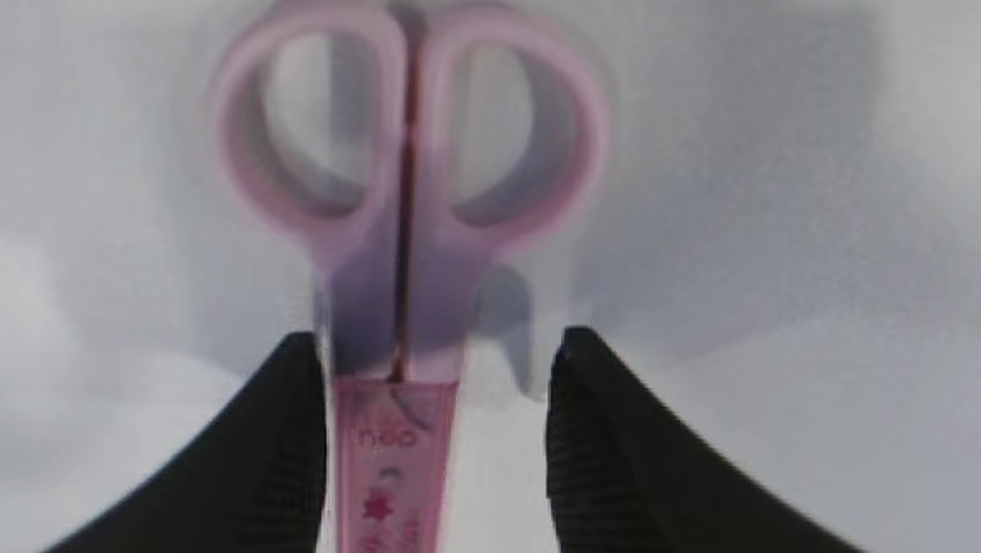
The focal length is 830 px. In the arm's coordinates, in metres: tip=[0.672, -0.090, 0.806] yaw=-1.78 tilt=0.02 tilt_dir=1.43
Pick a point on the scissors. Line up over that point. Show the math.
Scissors: at (403, 196)
Going straight down, the gripper lands at: (432, 348)
Offset right in the picture ≈ -0.005 m
Offset up in the picture ≈ 0.022 m
Picture right, in the arm's axes = (cos(yaw), sin(yaw)) = (cos(-1.78), sin(-1.78)) = (-0.208, -0.978)
Picture up, in the arm's axes = (-sin(yaw), cos(yaw)) = (0.978, -0.208)
Move = offset right · picture right + offset up · picture up = -0.005 · (-0.208, -0.978) + 0.022 · (0.978, -0.208) = (0.023, 0.000) m
Target = tip + move = (0.672, -0.090) + (0.023, 0.000) = (0.695, -0.090) m
Distance to move = √(0.023² + 0.000²) = 0.023 m
Lined up before moving (within 0.02 m)? 0.023 ≥ 0.02, so no
